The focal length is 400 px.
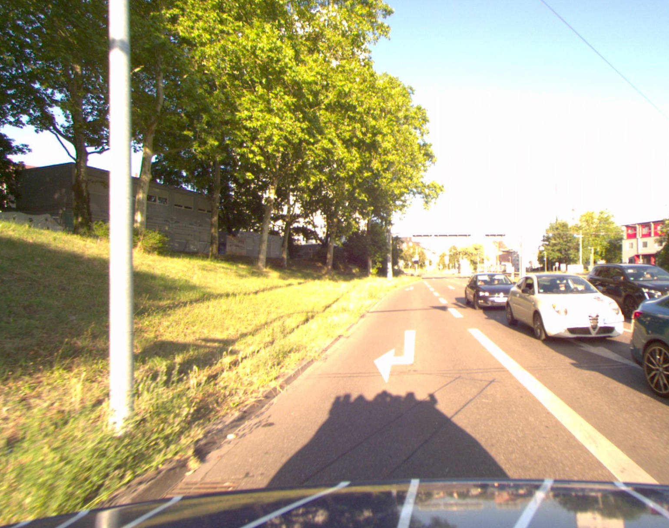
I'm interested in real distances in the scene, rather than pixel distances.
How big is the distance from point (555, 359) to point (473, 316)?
22.4 ft

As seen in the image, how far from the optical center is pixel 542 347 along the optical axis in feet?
24.9

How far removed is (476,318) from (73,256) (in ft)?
41.6

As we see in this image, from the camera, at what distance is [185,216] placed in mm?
38397

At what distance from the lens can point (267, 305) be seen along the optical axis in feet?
48.9

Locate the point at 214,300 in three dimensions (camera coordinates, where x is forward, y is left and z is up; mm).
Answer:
(13116, 3448, -1144)

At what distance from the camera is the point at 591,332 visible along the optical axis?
6821 mm

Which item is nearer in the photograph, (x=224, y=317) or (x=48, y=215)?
(x=224, y=317)

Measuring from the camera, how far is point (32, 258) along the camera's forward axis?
480 inches

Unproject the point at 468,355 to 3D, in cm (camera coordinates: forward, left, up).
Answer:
(736, -268, -181)

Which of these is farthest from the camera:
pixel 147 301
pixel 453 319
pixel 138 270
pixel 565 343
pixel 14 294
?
pixel 138 270

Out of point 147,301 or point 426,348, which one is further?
point 147,301

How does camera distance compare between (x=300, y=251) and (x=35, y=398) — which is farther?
(x=300, y=251)

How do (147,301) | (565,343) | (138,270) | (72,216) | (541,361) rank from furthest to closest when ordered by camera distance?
(72,216), (138,270), (147,301), (565,343), (541,361)

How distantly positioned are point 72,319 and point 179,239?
30670 mm

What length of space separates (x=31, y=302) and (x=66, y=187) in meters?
26.0

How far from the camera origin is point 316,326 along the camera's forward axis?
12.3m

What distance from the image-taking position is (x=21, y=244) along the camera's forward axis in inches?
524

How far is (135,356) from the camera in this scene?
23.3ft

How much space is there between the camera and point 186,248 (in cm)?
3818

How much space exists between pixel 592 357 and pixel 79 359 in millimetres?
8297

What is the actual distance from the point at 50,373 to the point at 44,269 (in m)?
6.72

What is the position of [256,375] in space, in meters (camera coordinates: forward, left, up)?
(5.88, 1.00, -1.59)
